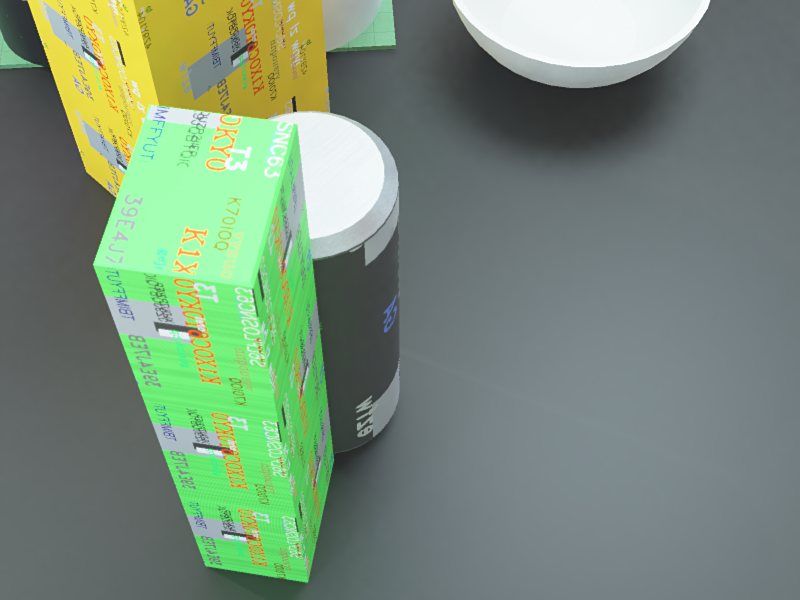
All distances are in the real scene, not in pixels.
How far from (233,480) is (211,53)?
5.73 inches

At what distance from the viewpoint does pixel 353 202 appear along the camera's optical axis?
1.172 ft

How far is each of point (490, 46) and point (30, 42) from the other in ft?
0.65

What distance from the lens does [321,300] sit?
0.37m

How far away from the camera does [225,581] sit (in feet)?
1.44

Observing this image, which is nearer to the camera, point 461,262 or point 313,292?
point 313,292

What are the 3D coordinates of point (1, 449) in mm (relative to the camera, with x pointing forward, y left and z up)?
(465, 145, -54)

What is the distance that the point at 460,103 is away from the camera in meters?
0.55

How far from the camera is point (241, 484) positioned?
0.37 metres

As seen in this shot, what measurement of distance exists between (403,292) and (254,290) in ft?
0.73

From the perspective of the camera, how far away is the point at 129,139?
465 millimetres

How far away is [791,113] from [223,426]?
31.9cm

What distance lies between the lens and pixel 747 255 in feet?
1.67

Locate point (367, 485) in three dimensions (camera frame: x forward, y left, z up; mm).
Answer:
(457, 12, -66)

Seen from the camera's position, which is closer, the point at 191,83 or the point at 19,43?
the point at 191,83

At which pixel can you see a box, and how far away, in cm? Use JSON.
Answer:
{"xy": [225, 331], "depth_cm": 29.6}

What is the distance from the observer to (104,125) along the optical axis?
0.47 m

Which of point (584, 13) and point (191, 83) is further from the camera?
point (584, 13)
